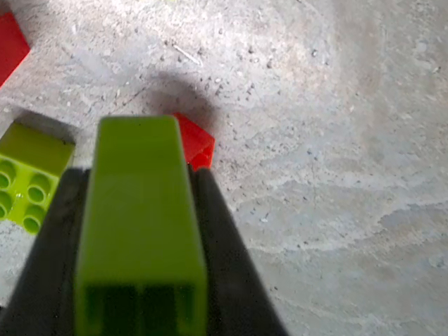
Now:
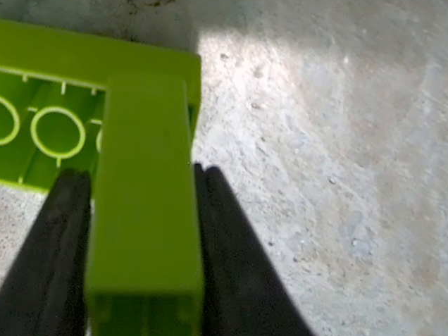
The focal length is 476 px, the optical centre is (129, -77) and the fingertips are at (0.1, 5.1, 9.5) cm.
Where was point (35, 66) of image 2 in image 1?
out of view
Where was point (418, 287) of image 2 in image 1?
[362, 94]
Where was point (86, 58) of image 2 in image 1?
out of view
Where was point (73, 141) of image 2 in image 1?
out of view
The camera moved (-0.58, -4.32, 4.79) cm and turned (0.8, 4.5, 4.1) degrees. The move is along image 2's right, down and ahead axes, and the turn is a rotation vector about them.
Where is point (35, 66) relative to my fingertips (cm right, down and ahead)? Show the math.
In image 1: out of view, so can't triangulate
Depth by eye ≈ 11.1 cm
Right of the camera ≈ -2.2 cm
Down from the camera ≈ 3.1 cm
From the fingertips = (right, down, depth) − fingertips = (-2.2, 3.1, 11.1) − (0.1, 5.1, 9.5) = (-2.3, -2.0, 1.6) cm
Would the fingertips close on that exact spot? no
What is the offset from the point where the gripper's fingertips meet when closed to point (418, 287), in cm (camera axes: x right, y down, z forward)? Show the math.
In image 1: (362, 94)
Lens distortion: small
Without the rotation = (362, 94) rotated by (-0.8, -4.5, -4.1) degrees = (330, 80)
Disparity in y = 80 − 287 = -207 px
Pixels from centre = 80 − (-77) = 157 px
Depth = (focal length × move down − pixels from centre × move ahead) ÷ disparity = (476 × (-4.32) − 157 × 4.79) ÷ (-207) = (-2056.32 − 752.03) ÷ (-207) = -2808.35 ÷ (-207) = 13.6 cm
Right of the camera ≈ 8.2 cm
Down from the camera ≈ 9.7 cm
From the fingertips = (right, down, depth) − fingertips = (8.2, 9.7, 13.6) − (0.1, 5.1, 9.5) = (8.1, 4.6, 4.1) cm
Would the fingertips close on that exact spot? no
